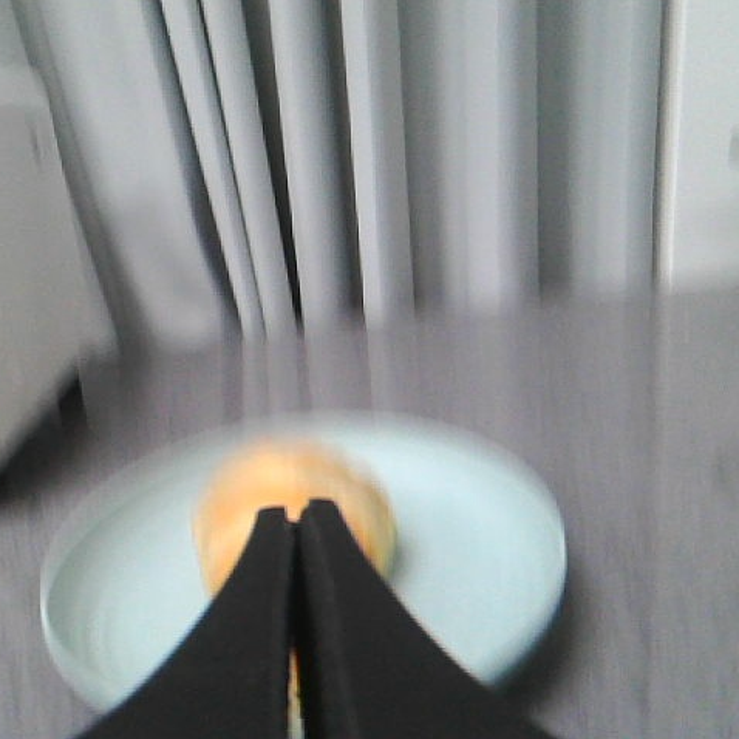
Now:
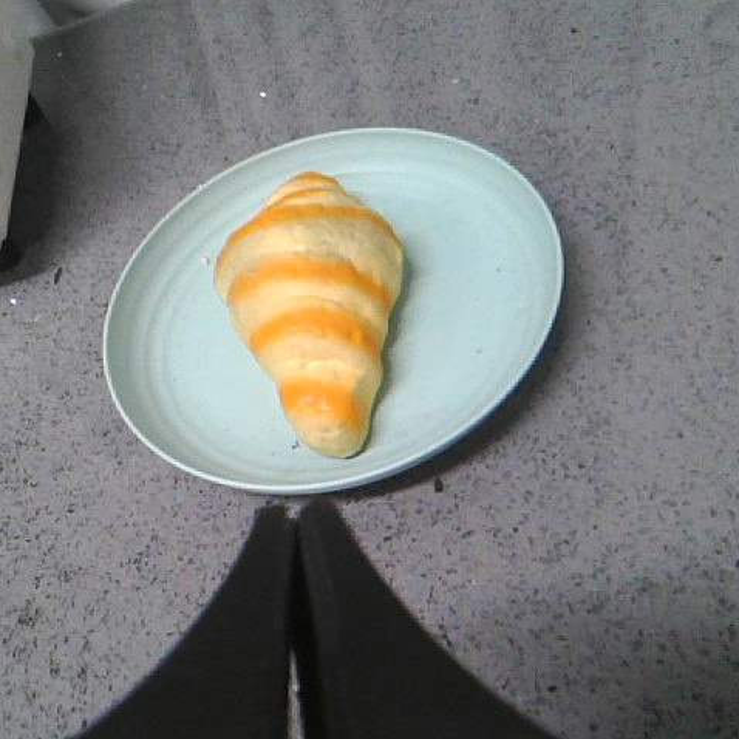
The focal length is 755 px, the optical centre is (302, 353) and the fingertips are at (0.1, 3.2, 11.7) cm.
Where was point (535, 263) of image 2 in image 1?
[536, 565]
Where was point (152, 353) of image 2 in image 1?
[100, 598]
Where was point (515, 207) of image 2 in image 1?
[519, 513]
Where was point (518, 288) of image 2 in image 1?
[516, 585]
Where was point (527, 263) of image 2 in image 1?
[528, 564]
